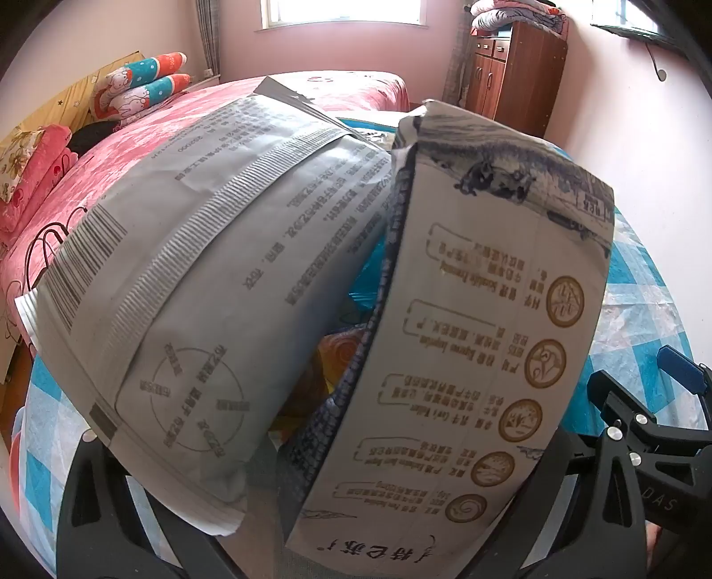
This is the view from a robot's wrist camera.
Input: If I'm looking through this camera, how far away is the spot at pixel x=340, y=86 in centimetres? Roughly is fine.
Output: roughly 82 centimetres
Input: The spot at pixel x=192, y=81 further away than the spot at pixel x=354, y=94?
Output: yes
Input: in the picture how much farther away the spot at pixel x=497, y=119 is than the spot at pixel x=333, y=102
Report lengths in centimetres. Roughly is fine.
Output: roughly 41 centimetres
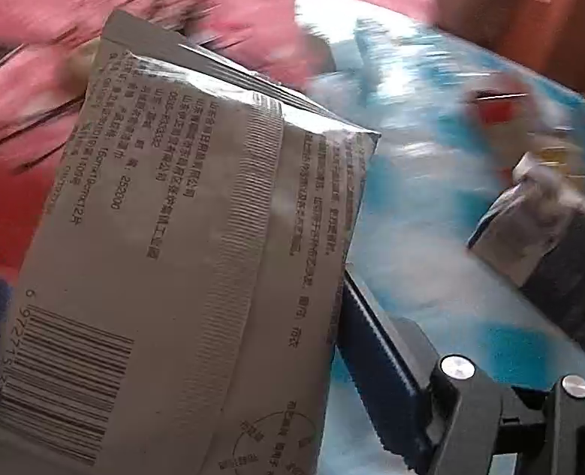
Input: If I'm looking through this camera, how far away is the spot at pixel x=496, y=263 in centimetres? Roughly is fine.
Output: roughly 27 centimetres
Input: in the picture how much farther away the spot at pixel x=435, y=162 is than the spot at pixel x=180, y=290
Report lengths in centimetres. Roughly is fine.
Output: roughly 23 centimetres
